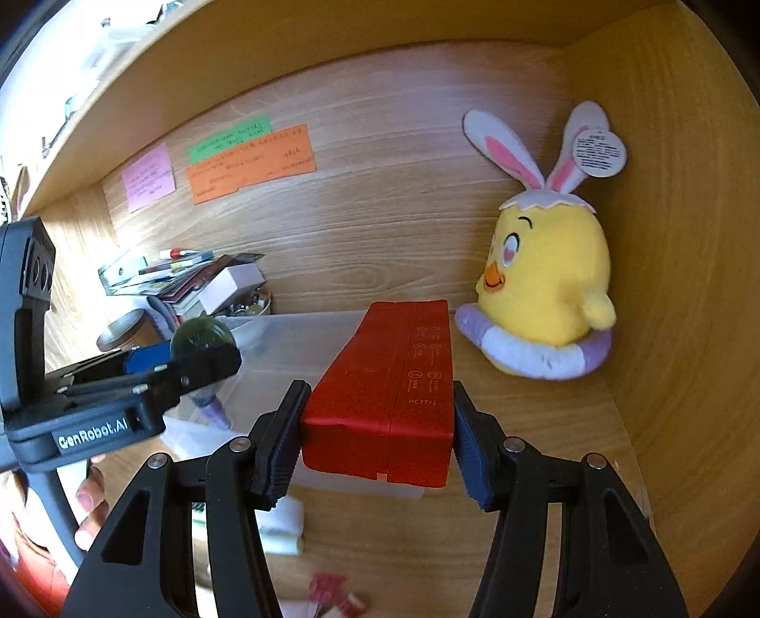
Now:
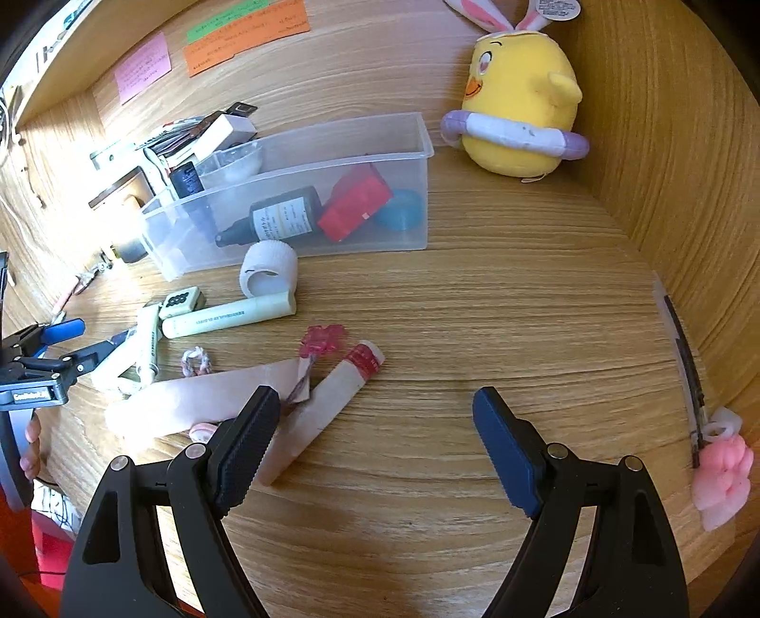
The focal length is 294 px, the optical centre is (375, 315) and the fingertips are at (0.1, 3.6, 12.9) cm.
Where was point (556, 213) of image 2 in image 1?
[559, 427]
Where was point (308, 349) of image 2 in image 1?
[315, 596]
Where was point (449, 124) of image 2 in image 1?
[462, 329]
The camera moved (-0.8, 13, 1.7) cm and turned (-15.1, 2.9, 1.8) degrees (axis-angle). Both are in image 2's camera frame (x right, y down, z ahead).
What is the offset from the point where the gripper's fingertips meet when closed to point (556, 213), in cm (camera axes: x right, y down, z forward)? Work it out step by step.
Match in image 1: (559, 427)
Lens distortion: too large to triangulate
Depth by eye ≈ 22.1 cm
Right of the camera ≈ 16.6 cm
Down from the camera ≈ -9.4 cm
From the fingertips = (right, down, depth) − fingertips = (16.6, -9.4, 22.1) − (0.1, 3.6, 12.9) = (16.5, -13.0, 9.2) cm
If I closed now, would that point be between the fingertips? no
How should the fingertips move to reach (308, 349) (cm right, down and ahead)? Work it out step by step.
Match in image 1: (315, 596)
Lens distortion: too large to triangulate
Depth by eye ≈ 15.7 cm
Right of the camera = (x − centre x) × depth ÷ focal length = (308 − 375) × 15.7 ÷ 294 = -3.6 cm
Down from the camera = (y − centre y) × depth ÷ focal length = (349 − 315) × 15.7 ÷ 294 = 1.8 cm
From the fingertips = (right, down, depth) − fingertips = (-3.6, 1.8, 15.7) − (0.1, 3.6, 12.9) = (-3.7, -1.8, 2.8) cm
If I closed now, would that point be between the fingertips? no
